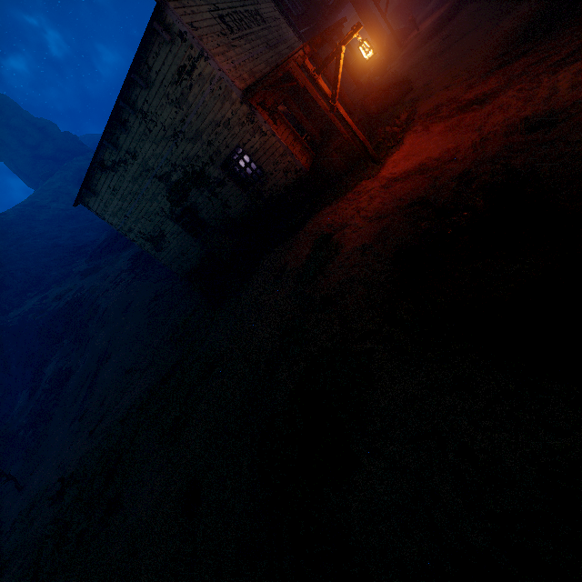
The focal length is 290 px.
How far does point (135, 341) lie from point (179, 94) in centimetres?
1436

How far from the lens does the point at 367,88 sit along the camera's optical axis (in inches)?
565

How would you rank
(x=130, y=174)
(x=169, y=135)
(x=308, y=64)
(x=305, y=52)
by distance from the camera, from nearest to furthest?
(x=308, y=64), (x=305, y=52), (x=169, y=135), (x=130, y=174)

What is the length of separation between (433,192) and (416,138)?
10.7 feet

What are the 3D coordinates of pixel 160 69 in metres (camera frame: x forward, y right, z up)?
(9.38, -4.21, 7.14)

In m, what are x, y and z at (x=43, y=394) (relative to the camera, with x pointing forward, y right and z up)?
(24.36, -20.74, -8.64)

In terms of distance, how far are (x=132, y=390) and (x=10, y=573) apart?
19.4 feet

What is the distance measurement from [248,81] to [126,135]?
520 cm

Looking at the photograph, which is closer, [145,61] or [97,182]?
[145,61]

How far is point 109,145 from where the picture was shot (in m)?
11.7

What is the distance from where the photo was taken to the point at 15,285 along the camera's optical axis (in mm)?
38562

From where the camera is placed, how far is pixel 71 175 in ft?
220

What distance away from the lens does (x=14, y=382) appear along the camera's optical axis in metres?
29.2

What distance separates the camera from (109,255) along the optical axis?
120 feet

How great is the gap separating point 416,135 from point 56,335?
1354 inches

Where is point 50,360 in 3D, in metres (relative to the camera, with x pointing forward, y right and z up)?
(26.83, -22.18, -6.41)

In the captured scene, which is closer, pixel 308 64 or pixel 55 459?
pixel 308 64

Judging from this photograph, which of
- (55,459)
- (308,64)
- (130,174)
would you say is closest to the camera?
(308,64)

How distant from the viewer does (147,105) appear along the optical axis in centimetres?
1027

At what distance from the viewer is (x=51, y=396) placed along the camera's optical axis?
23828 mm

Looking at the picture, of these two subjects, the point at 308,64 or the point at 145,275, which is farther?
the point at 145,275

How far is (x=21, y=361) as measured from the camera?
2916 centimetres

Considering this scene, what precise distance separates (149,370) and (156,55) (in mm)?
11631
